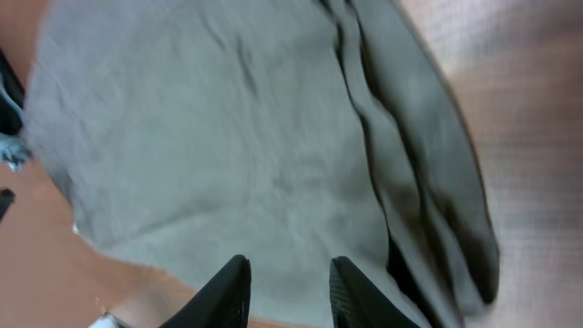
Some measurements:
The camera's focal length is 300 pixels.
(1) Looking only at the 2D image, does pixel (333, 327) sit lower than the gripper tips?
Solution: Yes.
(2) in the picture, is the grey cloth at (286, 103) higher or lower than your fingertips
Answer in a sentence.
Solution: The grey cloth at (286, 103) is higher in the picture.
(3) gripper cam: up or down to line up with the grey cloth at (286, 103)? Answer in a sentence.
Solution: It has to go up to point at the grey cloth at (286, 103).
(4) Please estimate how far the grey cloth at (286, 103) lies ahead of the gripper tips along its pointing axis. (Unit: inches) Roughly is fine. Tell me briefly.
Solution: About 4 inches, forward only.
